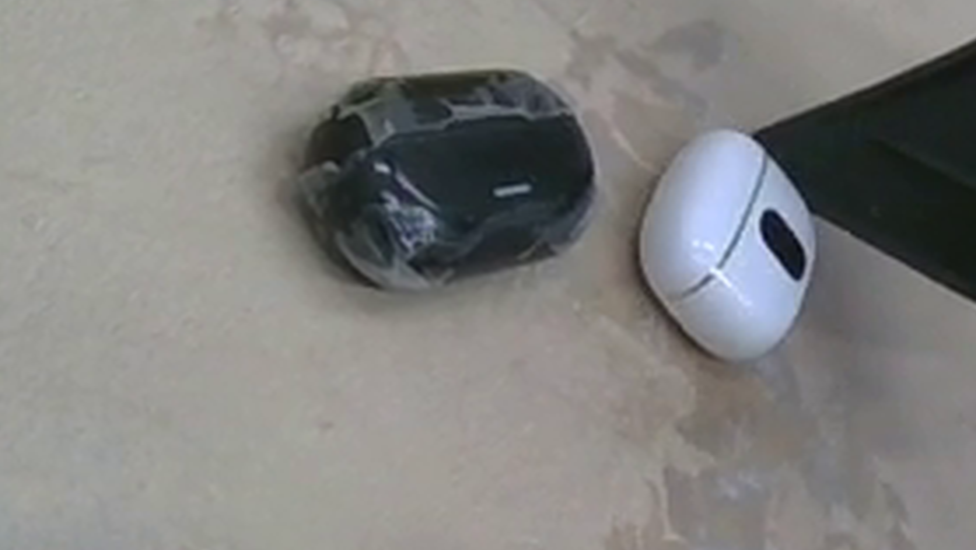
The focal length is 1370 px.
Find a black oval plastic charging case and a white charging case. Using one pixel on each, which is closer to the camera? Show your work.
Black oval plastic charging case: at (442, 180), depth ≈ 24.5 cm
White charging case: at (722, 225), depth ≈ 30.5 cm
Comparison: 24.5 < 30.5
Closer to the camera: black oval plastic charging case
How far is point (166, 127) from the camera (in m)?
0.233
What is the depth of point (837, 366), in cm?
37.0
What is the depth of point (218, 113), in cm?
24.2
